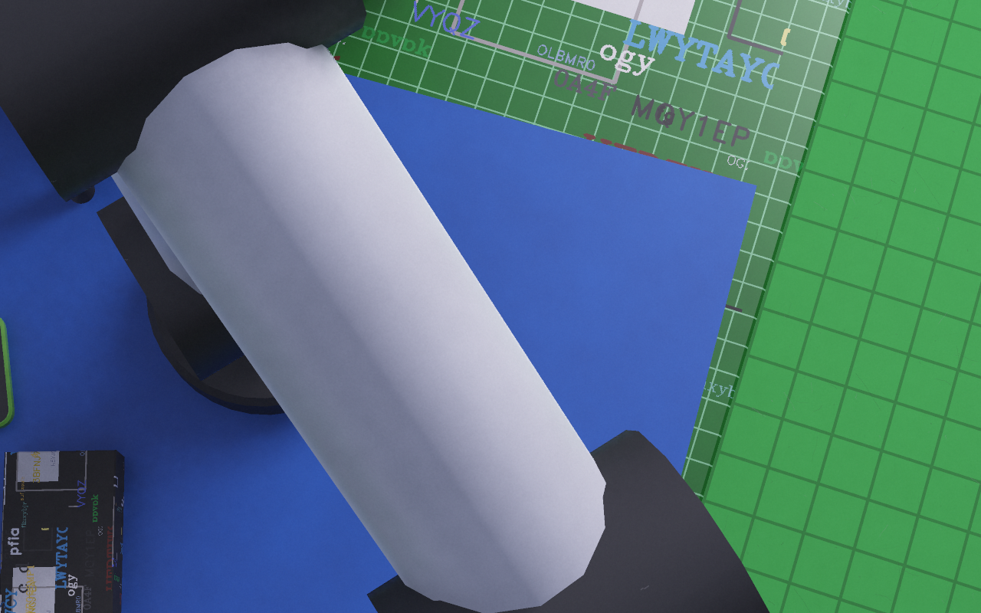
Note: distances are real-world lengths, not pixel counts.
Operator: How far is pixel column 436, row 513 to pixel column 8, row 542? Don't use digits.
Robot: twenty inches
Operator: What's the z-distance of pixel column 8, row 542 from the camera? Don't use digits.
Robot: forty-two inches
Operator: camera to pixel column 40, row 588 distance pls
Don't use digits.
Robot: forty-one inches
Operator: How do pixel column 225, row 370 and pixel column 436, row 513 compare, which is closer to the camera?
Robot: pixel column 436, row 513
